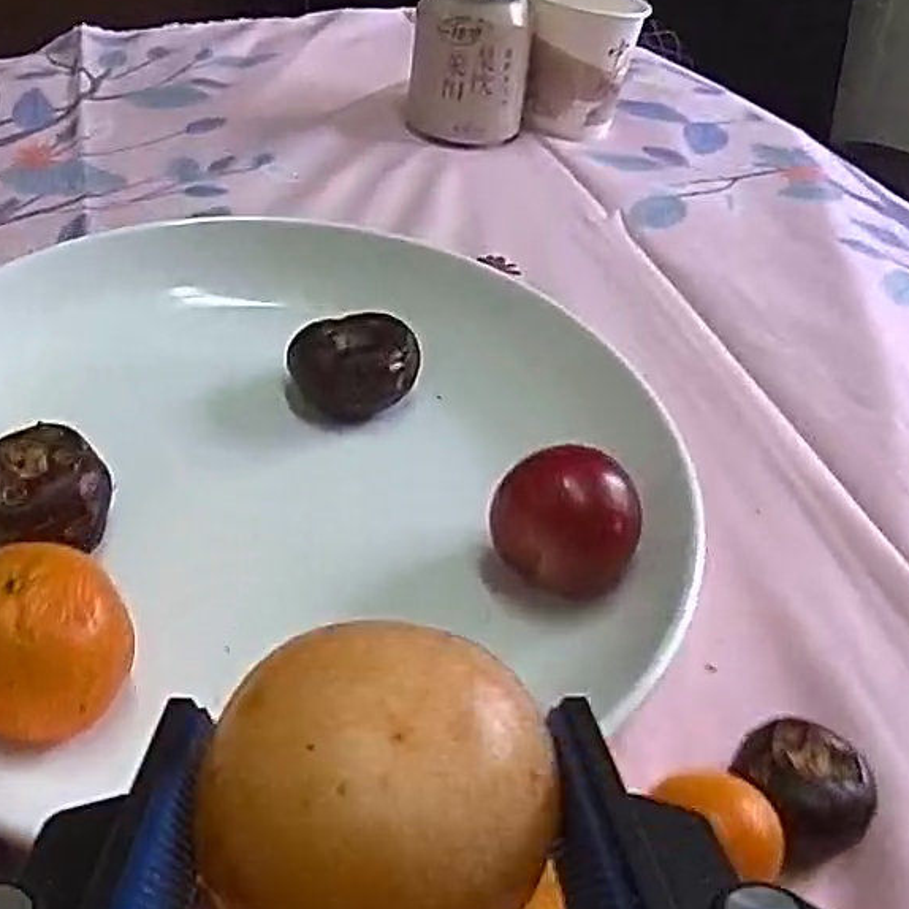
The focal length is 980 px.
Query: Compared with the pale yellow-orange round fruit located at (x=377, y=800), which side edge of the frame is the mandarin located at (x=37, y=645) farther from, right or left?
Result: right
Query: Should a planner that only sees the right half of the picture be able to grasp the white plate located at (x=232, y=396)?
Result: no
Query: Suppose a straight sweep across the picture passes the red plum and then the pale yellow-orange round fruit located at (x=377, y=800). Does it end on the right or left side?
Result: left
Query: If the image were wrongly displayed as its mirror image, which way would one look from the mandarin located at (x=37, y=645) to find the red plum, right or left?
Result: left
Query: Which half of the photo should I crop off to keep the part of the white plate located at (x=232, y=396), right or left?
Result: right
